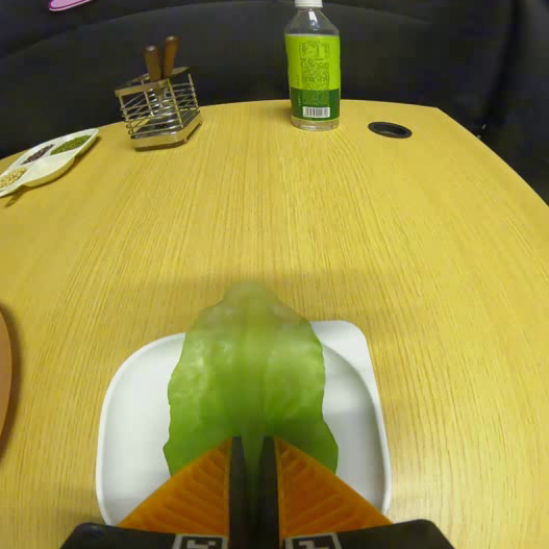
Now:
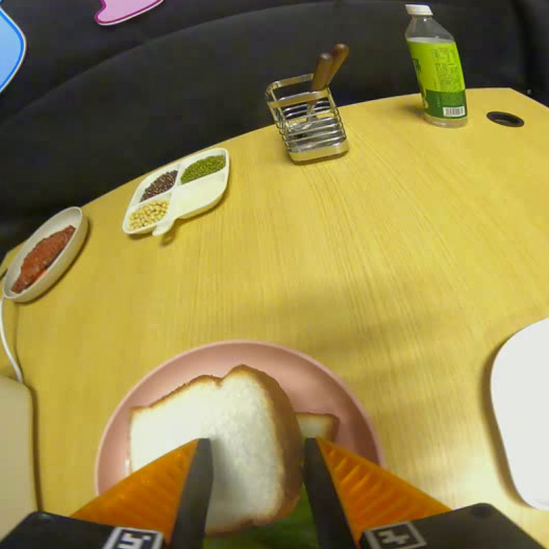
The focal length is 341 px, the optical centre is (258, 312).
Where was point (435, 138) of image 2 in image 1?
[281, 138]
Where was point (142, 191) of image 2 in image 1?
[25, 157]
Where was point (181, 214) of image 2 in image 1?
[26, 181]
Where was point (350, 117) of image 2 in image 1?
[224, 112]
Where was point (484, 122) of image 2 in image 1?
[359, 130]
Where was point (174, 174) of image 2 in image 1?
[52, 146]
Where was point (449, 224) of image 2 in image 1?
[205, 217]
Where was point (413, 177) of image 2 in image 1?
[215, 171]
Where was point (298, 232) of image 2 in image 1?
[83, 210]
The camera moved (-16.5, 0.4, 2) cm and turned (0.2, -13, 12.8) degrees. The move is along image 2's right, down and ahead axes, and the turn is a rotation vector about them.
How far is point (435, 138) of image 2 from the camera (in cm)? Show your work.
Match in image 1: (281, 138)
Lens distortion: too large to triangulate
Depth ≈ 32.8 cm
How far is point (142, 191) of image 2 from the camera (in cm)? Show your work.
Match in image 1: (25, 157)
Lens distortion: too large to triangulate
Depth ≈ 48.7 cm
